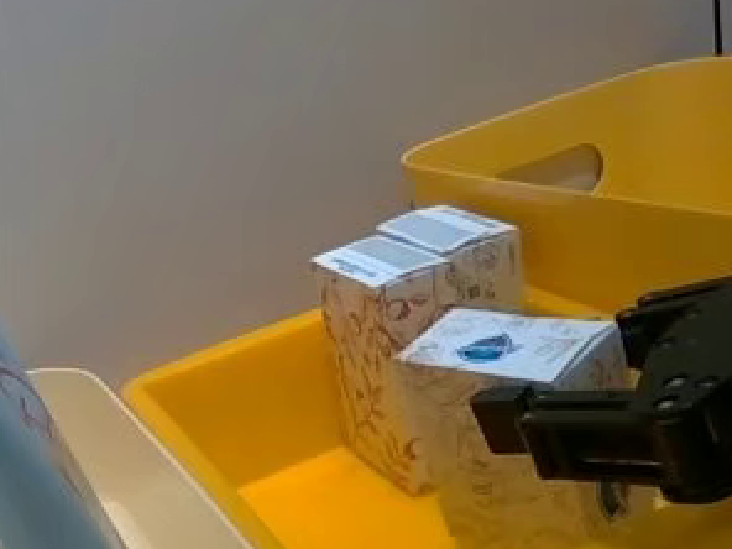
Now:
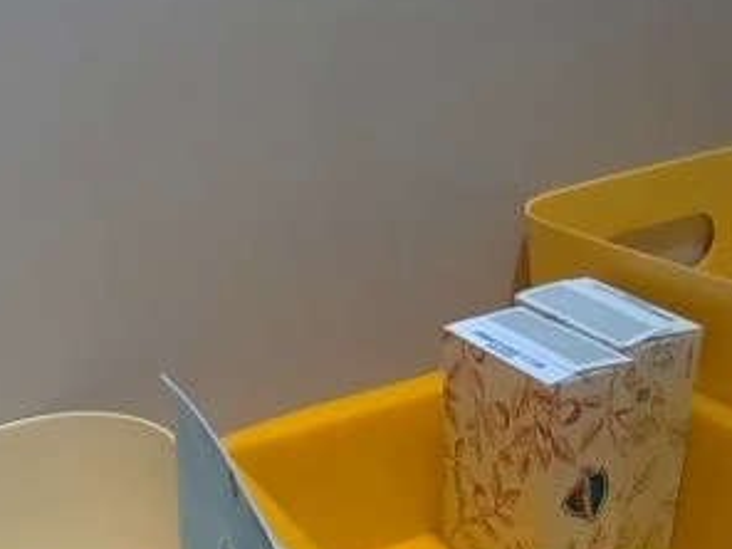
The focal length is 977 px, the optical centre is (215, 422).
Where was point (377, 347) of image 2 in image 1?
[290, 295]
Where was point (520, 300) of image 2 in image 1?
[379, 230]
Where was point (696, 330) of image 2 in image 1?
[512, 230]
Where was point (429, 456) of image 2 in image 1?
[326, 376]
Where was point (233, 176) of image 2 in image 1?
[132, 162]
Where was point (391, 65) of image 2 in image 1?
[257, 51]
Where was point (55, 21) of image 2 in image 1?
out of view
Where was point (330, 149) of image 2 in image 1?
[214, 129]
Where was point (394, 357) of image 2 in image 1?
[308, 302]
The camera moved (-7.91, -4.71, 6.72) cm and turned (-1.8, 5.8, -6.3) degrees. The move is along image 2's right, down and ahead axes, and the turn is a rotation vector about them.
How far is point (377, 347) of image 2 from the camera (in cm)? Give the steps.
In image 1: (290, 295)
Lens distortion: small
Without the rotation = (290, 295) rotated by (1.8, -5.8, 6.3) degrees = (206, 268)
Shift in x = 206 - 377 = -171 px
Pixels from centre = 206 - 215 = -9 px
Depth = (focal length · move right - pixels from centre · move ahead) / shift = (977 · (-7.91) - (-9) · 6.72) / (-171) = (-7728.07 - (-60.48)) / (-171) = -7667.59 / (-171) = 44.8 cm
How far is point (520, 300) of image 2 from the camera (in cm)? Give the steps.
In image 1: (379, 230)
Lens distortion: small
Without the rotation = (379, 230) rotated by (1.8, -5.8, 6.3) degrees = (301, 214)
Shift in x = 301 - 520 = -219 px
Pixels from centre = 301 - 215 = 86 px
Depth = (focal length · move right - pixels from centre · move ahead) / shift = (977 · (-7.91) - 86 · 6.72) / (-219) = (-7728.07 - 577.92) / (-219) = -8305.99 / (-219) = 37.9 cm
